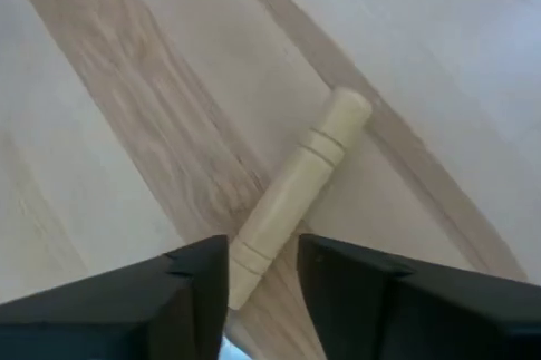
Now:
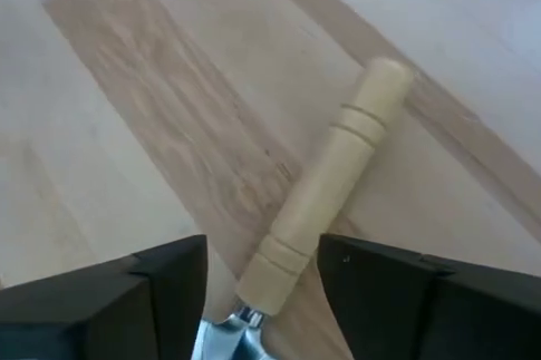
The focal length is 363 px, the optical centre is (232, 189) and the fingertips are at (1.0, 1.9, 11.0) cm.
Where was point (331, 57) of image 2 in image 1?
[304, 77]
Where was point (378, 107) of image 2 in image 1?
[341, 134]
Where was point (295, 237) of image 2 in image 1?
[260, 241]
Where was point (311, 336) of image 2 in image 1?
[269, 327]
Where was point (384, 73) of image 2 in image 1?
[348, 103]
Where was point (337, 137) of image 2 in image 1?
[303, 157]
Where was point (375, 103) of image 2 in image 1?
[338, 129]
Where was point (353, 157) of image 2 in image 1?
[315, 176]
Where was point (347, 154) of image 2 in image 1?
[311, 173]
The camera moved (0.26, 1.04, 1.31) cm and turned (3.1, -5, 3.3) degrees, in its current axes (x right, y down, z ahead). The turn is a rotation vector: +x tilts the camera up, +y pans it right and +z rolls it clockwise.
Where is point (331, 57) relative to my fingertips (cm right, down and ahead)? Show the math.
Same point in image 1: (304, 77)
Lens distortion: small
Corrected for the turn = (304, 77) rotated by (-3.1, 5, -3.3) degrees = (330, 91)
Parallax in y = 91 - 57 = 34 px
Pixels from centre = 91 - 189 = -98 px
Depth = (focal length * move down - pixels from centre * move ahead) / parallax = (363 * 1.04 - (-98) * 1.31) / 34 = (377.52 - (-128.38)) / 34 = 505.9 / 34 = 14.9 cm
Right of the camera = (x - centre x) * depth / focal length = (331 - 232) * 14.9 / 363 = 4.1 cm
Down from the camera = (y - centre y) * depth / focal length = (57 - 189) * 14.9 / 363 = -5.4 cm
Offset = (right, down, depth) - fingertips = (4.1, -5.4, 14.9) - (1.0, 1.9, 11.0) = (3.1, -7.3, 3.9) cm
Between the fingers? no
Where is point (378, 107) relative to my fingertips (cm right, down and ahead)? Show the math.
Same point in image 1: (341, 134)
Lens distortion: small
Corrected for the turn = (341, 134) rotated by (-3.1, 5, -3.3) degrees = (373, 145)
Parallax in y = 145 - 107 = 38 px
Pixels from centre = 145 - 189 = -44 px
Depth = (focal length * move down - pixels from centre * move ahead) / parallax = (363 * 1.04 - (-44) * 1.31) / 38 = (377.52 - (-57.64)) / 38 = 435.16 / 38 = 11.5 cm
Right of the camera = (x - centre x) * depth / focal length = (378 - 232) * 11.5 / 363 = 4.6 cm
Down from the camera = (y - centre y) * depth / focal length = (107 - 189) * 11.5 / 363 = -2.6 cm
Offset = (right, down, depth) - fingertips = (4.6, -2.6, 11.5) - (1.0, 1.9, 11.0) = (3.6, -4.5, 0.5) cm
Between the fingers? no
